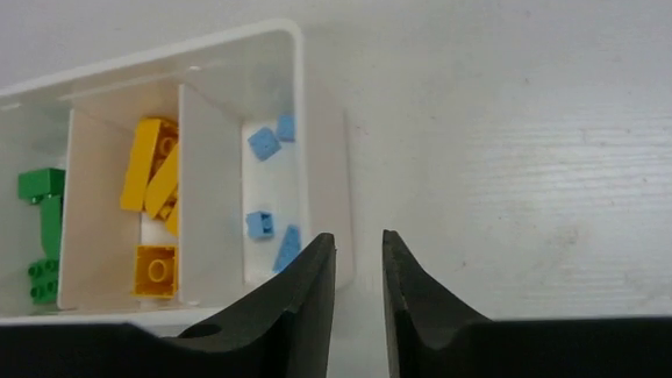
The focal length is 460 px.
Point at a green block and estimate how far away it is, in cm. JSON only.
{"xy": [42, 183], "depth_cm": 33.4}
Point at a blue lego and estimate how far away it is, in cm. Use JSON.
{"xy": [264, 144], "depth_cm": 31.2}
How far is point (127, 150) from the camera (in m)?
0.33
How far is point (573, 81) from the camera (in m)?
0.27
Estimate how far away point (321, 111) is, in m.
0.24
